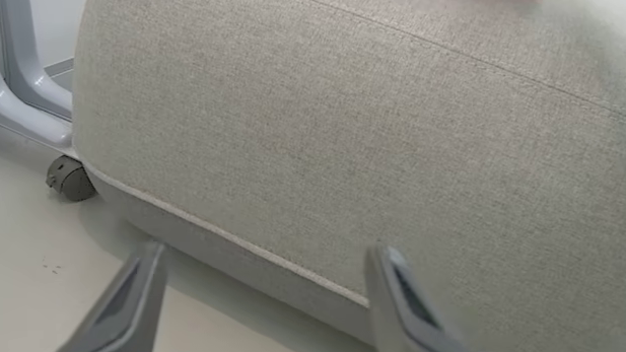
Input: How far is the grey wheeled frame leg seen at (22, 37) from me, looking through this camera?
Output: 25.1 in from the camera.
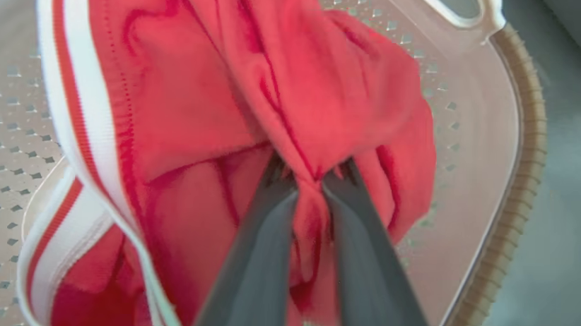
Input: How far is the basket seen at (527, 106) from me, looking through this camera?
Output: 6.8 in from the camera.
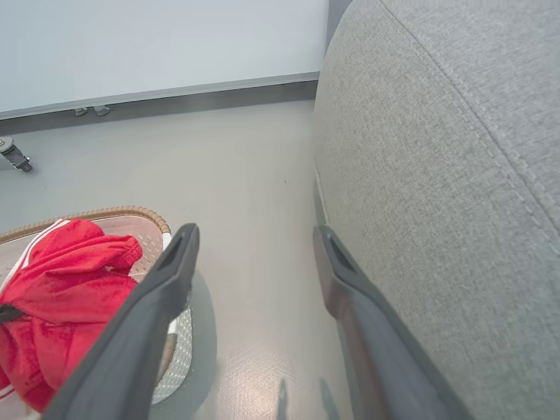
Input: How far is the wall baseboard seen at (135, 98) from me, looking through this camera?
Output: 25.1 in from the camera.
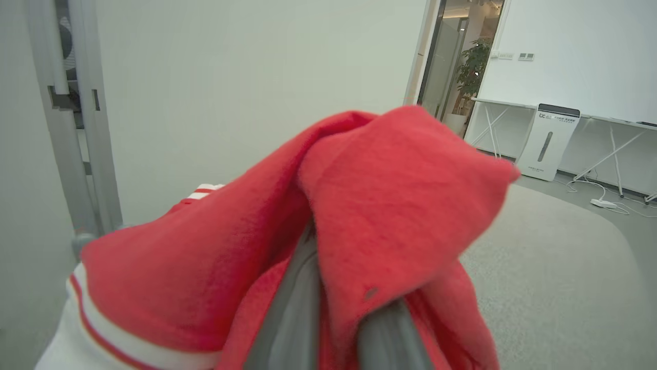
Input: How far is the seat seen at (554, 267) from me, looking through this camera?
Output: 13.4 in from the camera.
